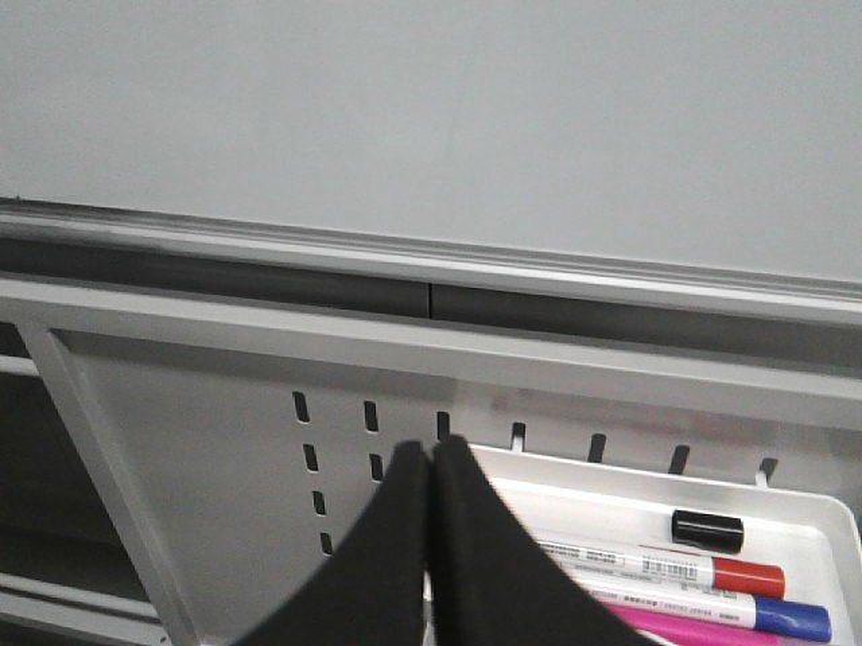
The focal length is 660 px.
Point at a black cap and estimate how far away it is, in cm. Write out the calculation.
Pixel: (709, 529)
Endpoints: (704, 549), (709, 515)
Span in pixels = sqrt((709 - 704)^2 + (549 - 515)^2) = 34 px
Physical span ≈ 1.7 cm
Depth = focal length * physical span / span in pixels = 660 * 1.7 / 34 = 33.0 cm
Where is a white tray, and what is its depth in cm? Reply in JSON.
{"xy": [808, 518], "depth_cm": 32.3}
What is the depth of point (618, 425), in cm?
32.6
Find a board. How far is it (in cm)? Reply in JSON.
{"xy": [473, 121], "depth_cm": 24.1}
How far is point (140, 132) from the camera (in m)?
0.27
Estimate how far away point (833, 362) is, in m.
0.28
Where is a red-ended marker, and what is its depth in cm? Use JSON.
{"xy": [674, 564], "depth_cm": 31.1}
